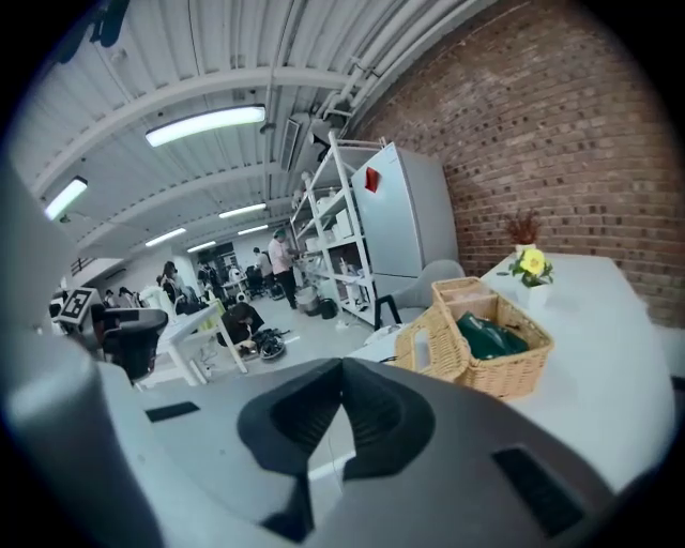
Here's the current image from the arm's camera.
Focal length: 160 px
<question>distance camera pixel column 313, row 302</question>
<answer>2.5 m.</answer>
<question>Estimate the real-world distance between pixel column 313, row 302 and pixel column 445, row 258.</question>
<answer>2.0 m.</answer>
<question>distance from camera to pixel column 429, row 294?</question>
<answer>0.9 m.</answer>
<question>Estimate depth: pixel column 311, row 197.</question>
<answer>2.1 m.</answer>
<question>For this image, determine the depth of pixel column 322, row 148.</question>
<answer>2.1 m.</answer>
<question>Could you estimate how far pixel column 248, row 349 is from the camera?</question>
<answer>1.8 m.</answer>
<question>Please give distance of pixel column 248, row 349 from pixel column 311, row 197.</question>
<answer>2.2 m.</answer>
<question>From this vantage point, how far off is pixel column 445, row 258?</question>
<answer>1.1 m.</answer>
